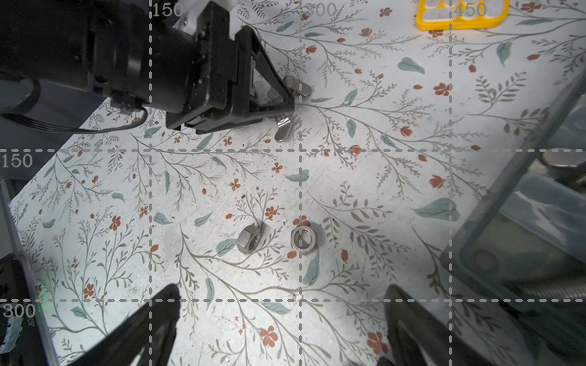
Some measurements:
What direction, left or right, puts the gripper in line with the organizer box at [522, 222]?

It's right for the organizer box at [522, 222].

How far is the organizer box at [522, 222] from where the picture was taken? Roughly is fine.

The depth is 15 centimeters.

